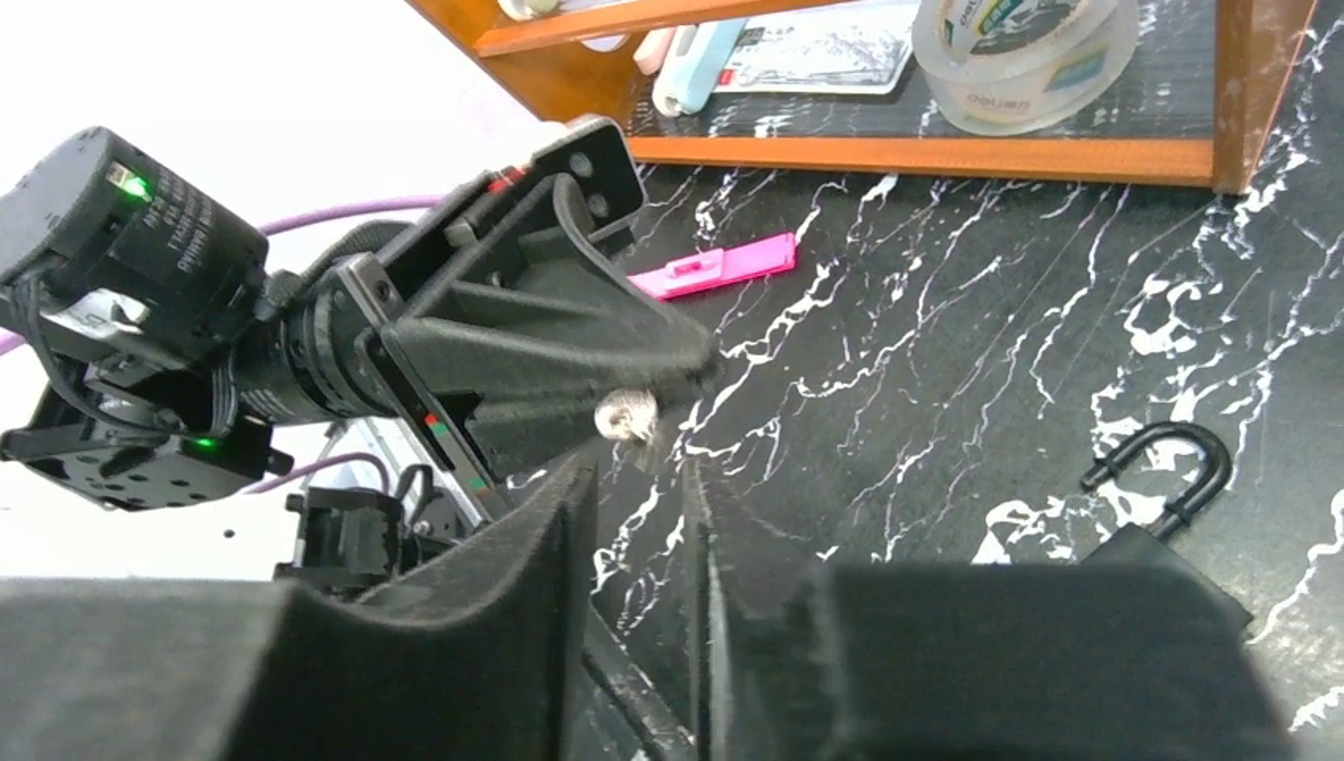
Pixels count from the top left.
Any idea how wide the object at [625, 416] is, in centimeters? Number only.
Answer:
1.7
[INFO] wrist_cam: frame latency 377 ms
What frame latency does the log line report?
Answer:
The log line reports a frame latency of 377 ms.
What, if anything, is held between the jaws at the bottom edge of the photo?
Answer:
Nothing
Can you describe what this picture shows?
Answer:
A black robot gripper reaches over a dark marbled surface with a small shiny object at its tip, while another pair of jaws is in the foreground and a wooden shelf stands behind.
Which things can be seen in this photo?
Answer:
Robot arm, gripper jaws, padlock, clear tape, pink strip, wooden shelf, marbled table
